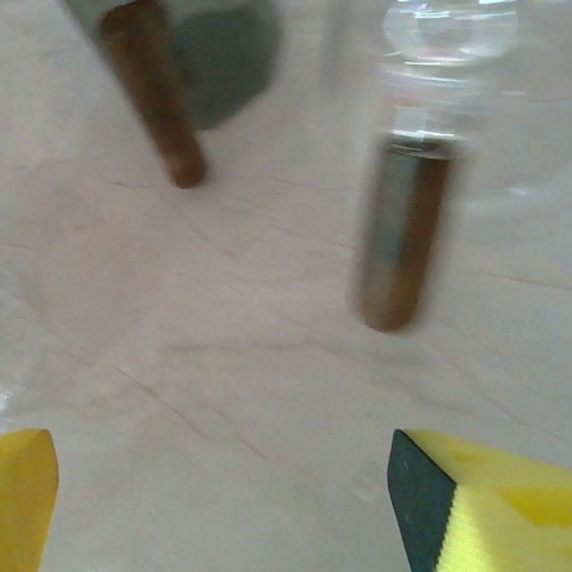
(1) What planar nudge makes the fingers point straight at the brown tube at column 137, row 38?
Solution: left: 28 mm, up: 66 mm
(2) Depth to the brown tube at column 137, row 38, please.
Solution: approximately 166 mm
